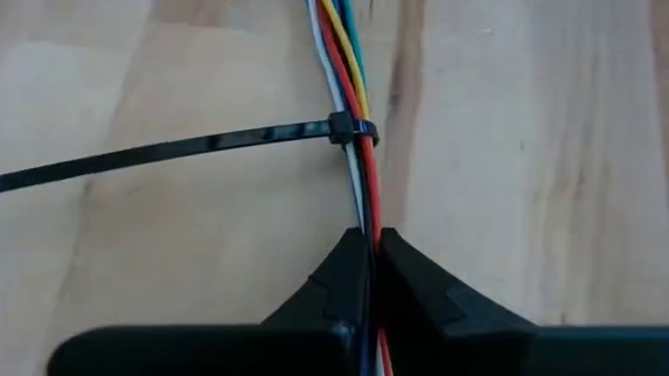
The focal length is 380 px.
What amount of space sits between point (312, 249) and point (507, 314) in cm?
6.2

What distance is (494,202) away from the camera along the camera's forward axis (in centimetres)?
11.4

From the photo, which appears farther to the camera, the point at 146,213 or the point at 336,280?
the point at 146,213

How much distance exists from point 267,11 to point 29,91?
8.6 cm

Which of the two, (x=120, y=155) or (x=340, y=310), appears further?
(x=120, y=155)

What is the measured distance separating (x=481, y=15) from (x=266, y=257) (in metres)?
0.11

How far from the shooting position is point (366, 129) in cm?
10.9

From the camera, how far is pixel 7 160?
123 millimetres

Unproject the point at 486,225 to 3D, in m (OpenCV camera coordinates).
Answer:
(0.045, 0.011, 0.113)

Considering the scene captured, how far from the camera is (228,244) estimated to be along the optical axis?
0.11 metres

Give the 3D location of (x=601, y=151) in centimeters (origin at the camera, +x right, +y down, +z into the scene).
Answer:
(8.4, -1.2, 11.7)

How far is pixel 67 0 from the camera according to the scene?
138mm

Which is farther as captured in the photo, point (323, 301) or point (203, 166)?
point (203, 166)

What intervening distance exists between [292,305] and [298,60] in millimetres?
90

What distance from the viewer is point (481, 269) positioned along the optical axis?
110 millimetres

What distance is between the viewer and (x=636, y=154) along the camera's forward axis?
11.6cm

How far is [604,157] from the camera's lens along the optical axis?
0.12 metres
